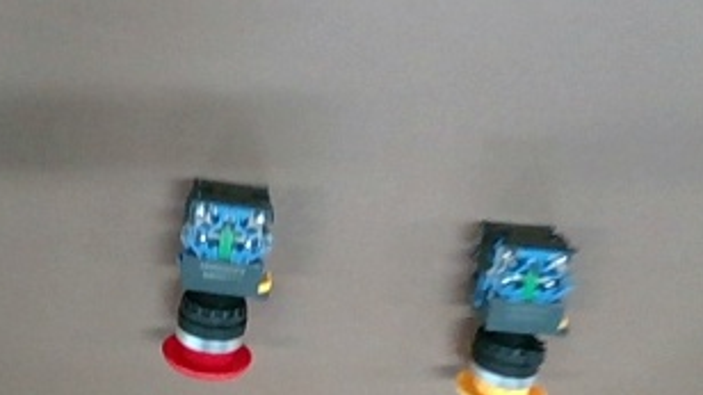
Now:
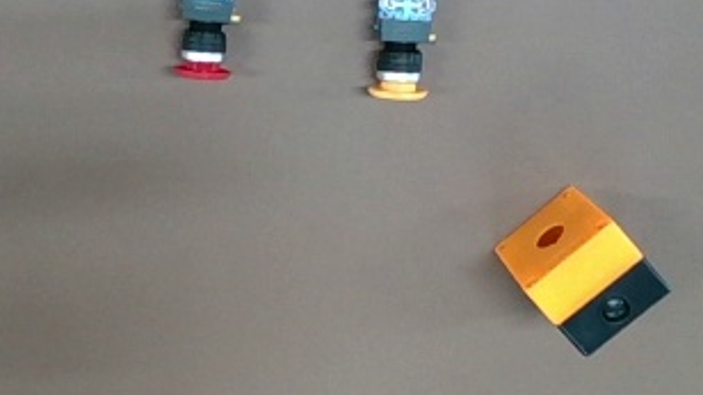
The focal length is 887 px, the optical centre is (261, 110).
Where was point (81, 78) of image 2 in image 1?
[19, 336]
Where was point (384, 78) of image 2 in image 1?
[483, 379]
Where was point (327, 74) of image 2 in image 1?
[391, 346]
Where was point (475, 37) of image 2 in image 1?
[617, 305]
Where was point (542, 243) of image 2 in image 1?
out of view
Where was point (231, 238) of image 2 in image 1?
out of view
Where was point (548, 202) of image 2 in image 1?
out of view
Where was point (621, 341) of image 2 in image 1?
out of view
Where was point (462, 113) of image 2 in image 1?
out of view
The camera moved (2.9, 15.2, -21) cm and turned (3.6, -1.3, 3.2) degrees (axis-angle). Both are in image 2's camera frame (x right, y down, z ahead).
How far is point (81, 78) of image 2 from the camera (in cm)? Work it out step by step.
Match in image 1: (19, 336)
Lens distortion: small
Corrected for the turn = (19, 336) rotated by (-3.6, 1.3, -3.2) degrees = (51, 408)
Parallax in y = 408 − 78 = 330 px
Pixels from centre = 408 − 110 = 298 px
Depth = (focal length × move down − pixels from centre × move ahead) ÷ parallax = (887 × 15.2 − 298 × (-21)) ÷ 330 = (13482.4 − (-6258)) ÷ 330 = 19740.4 ÷ 330 = 59.8 cm
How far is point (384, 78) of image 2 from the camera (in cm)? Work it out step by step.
Match in image 1: (483, 379)
Lens distortion: small
Corrected for the turn = (483, 379) rotated by (-3.6, 1.3, -3.2) degrees = (526, 429)
Parallax in y = 429 − 78 = 351 px
Pixels from centre = 429 − 110 = 319 px
Depth = (focal length × move down − pixels from centre × move ahead) ÷ parallax = (887 × 15.2 − 319 × (-21)) ÷ 351 = (13482.4 − (-6699)) ÷ 351 = 20181.4 ÷ 351 = 57.5 cm
